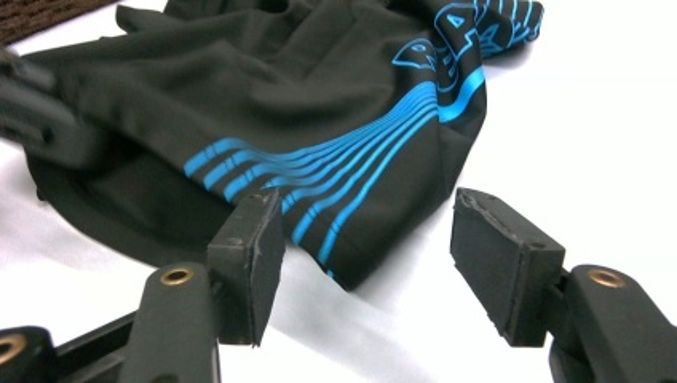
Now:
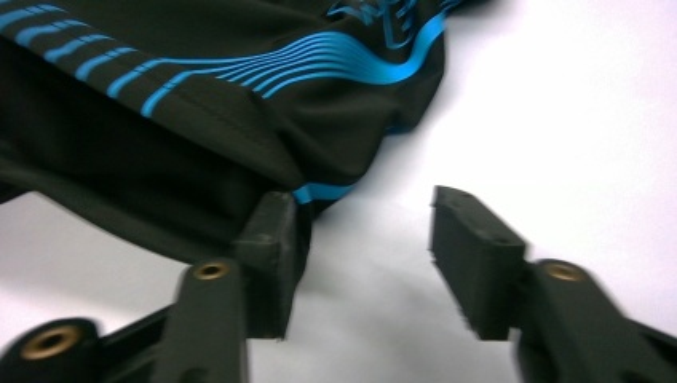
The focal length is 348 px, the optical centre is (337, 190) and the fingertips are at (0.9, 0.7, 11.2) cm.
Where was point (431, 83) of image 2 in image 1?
[475, 125]
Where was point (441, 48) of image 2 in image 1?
[483, 95]
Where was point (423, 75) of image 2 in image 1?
[468, 117]
